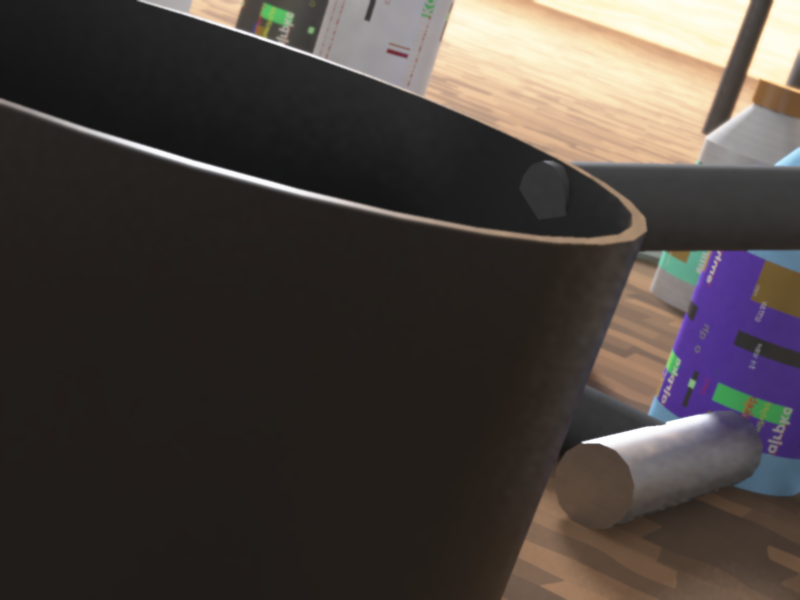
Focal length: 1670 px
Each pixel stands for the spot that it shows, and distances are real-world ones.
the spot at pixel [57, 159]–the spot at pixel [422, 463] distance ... 83 mm
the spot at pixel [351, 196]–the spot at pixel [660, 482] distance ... 147 mm
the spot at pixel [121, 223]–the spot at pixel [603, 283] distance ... 99 mm
